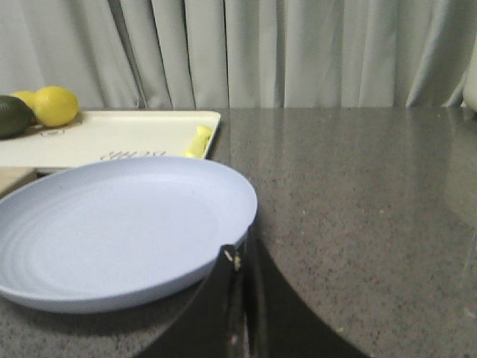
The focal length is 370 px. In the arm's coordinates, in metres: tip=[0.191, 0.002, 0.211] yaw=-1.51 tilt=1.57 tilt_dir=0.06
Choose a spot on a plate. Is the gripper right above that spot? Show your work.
Plate: at (101, 236)
Going straight down, the gripper lands: below the picture
Offset right in the picture ≈ -0.126 m
Offset up in the picture ≈ 0.178 m
Picture right, in the arm's axes = (cos(yaw), sin(yaw)) = (cos(-1.51), sin(-1.51)) = (0.061, -0.998)
Picture up, in the arm's axes = (-sin(yaw), cos(yaw)) = (0.998, 0.061)
Move = offset right × picture right + offset up × picture up = -0.126 × (0.061, -0.998) + 0.178 × (0.998, 0.061) = (0.170, 0.137) m
Target = tip + move = (0.191, 0.002) + (0.170, 0.137) = (0.361, 0.139) m
Length of the move = √(0.170² + 0.137²) = 0.218 m
Lined up (within 0.02 m)? 0.218 ≥ 0.02, so no
